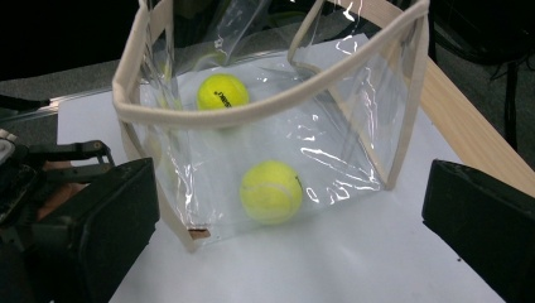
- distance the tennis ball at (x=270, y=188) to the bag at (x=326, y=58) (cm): 27
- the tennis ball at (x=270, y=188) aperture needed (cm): 6
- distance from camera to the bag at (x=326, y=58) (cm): 44
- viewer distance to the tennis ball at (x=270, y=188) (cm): 27
